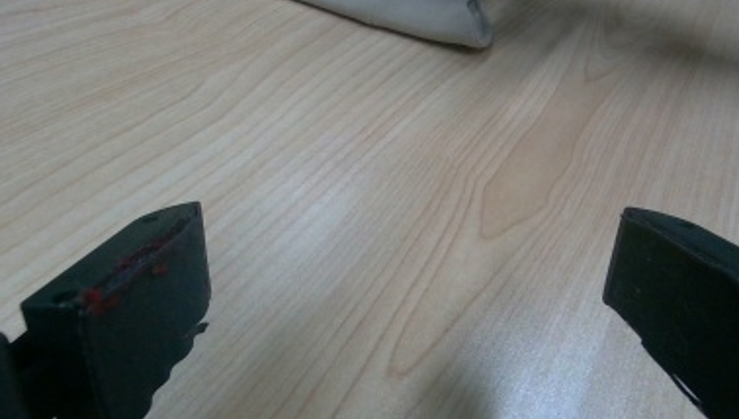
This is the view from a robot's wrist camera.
What depth would a depth sensor at the camera report for the spot at (552, 204)? Answer: 16.5 centimetres
Compute the depth of the spot at (198, 277) in camera coordinates. Answer: 7.9 centimetres
Find the depth of the spot at (395, 6). Answer: 22.1 centimetres
Tell me the distance between the spot at (319, 361) and the spot at (198, 277). Answer: 5.1 centimetres
When you look at this photo, can you tell me which of the two, the spot at (319, 361) or the spot at (139, 273), is positioned farther away from the camera that took it? Answer: The spot at (319, 361)
Estimate the camera's range to the spot at (30, 104). Answer: 15.8 centimetres
